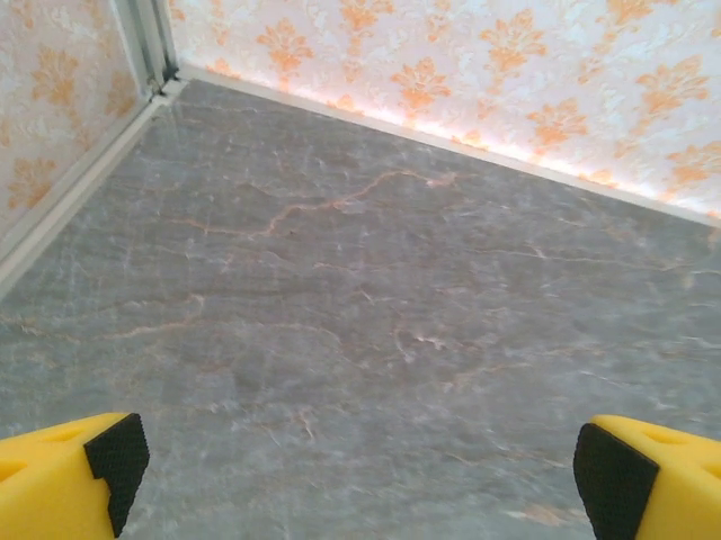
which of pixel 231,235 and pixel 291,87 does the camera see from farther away pixel 291,87
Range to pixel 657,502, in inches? roughly 2.8 inches
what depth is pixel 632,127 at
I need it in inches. roughly 16.4 inches
